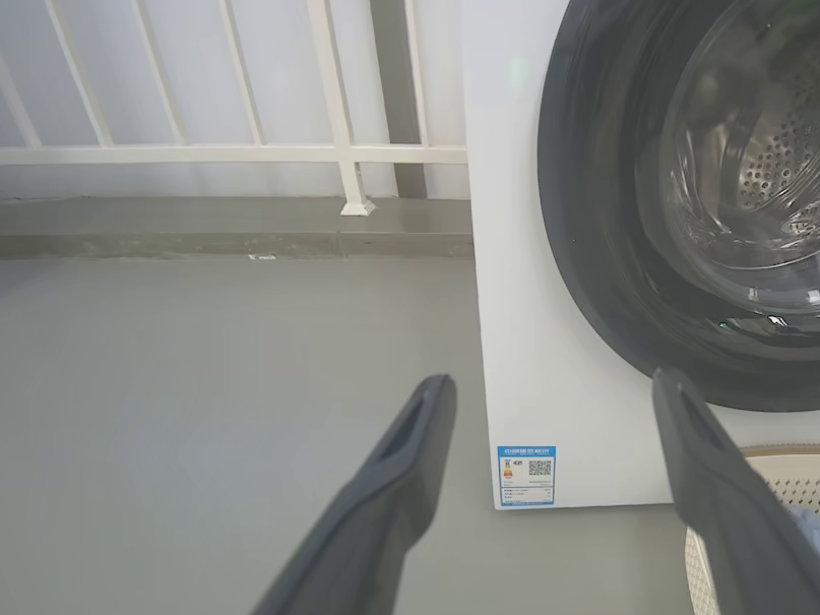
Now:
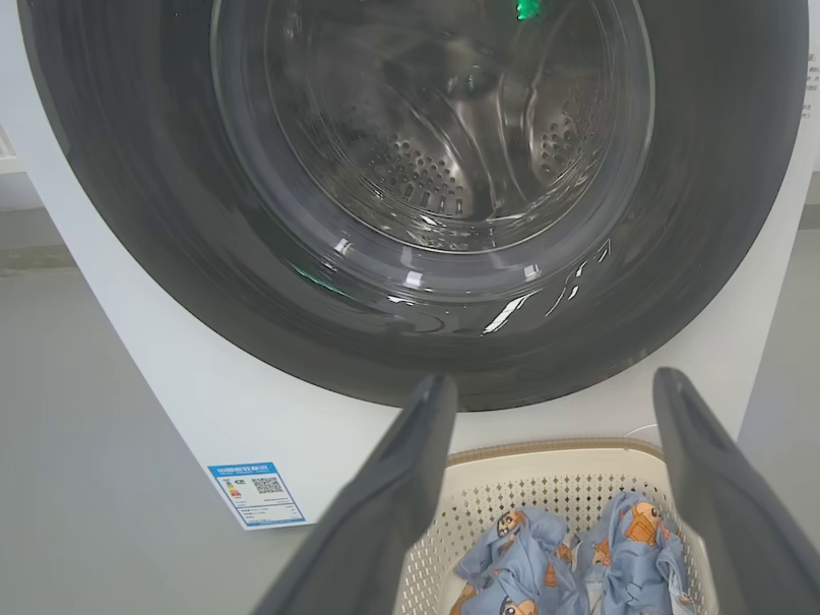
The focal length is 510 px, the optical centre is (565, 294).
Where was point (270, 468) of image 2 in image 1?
[551, 451]
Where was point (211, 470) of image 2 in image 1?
[499, 450]
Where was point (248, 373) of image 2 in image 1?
[573, 363]
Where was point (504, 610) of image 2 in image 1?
hidden
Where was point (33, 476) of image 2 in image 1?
[261, 450]
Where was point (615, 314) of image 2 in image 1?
out of view
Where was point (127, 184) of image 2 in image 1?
[577, 190]
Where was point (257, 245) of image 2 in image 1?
[645, 250]
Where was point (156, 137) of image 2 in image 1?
[613, 152]
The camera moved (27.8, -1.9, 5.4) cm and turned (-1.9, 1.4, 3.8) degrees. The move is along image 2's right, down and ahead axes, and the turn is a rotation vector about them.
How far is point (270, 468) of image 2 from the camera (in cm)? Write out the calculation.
Match in image 1: (551, 451)
Lens distortion: small
With the camera's turn undone = (551, 451) rotated by (1.9, -1.4, -3.8) degrees = (549, 434)
Disparity in x = 549 − 270 = 279 px
Pixels from centre = 549 − 565 = -16 px
Depth = (focal length × move right − pixels from centre × move ahead) / disparity = (510 × 27.8 − (-16) × 5.4) / 279 = (14178 − (-86.4)) / 279 = 14264.4 / 279 = 51.1 cm
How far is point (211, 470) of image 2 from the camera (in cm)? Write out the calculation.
Match in image 1: (499, 450)
Lens distortion: small
With the camera's turn undone = (499, 450) rotated by (1.9, -1.4, -3.8) degrees = (497, 437)
Disparity in x = 497 − 211 = 286 px
Pixels from centre = 497 − 565 = -68 px
Depth = (focal length × move right − pixels from centre × move ahead) / disparity = (510 × 27.8 − (-68) × 5.4) / 286 = (14178 − (-367.2)) / 286 = 14545.2 / 286 = 50.9 cm
